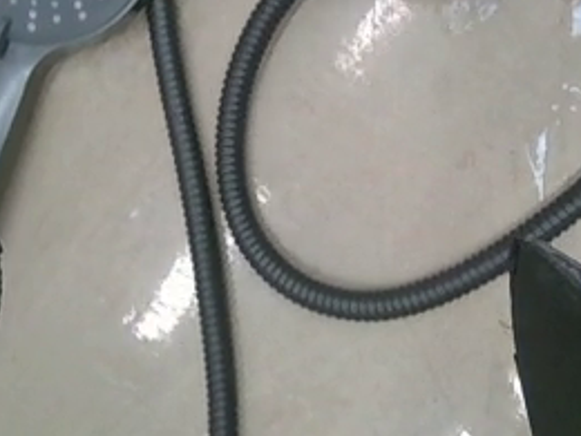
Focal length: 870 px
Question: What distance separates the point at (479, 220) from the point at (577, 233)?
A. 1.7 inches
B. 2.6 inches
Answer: A.

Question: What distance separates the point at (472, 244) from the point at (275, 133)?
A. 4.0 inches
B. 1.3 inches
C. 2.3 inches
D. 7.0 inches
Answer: A.

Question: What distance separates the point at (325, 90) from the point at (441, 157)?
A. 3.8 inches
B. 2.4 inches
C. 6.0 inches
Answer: B.

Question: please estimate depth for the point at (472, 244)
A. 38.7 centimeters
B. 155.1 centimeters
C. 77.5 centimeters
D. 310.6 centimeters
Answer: A.

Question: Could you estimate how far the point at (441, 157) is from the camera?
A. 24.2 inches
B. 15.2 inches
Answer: B.

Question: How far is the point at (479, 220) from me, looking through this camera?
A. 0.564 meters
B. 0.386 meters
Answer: B.

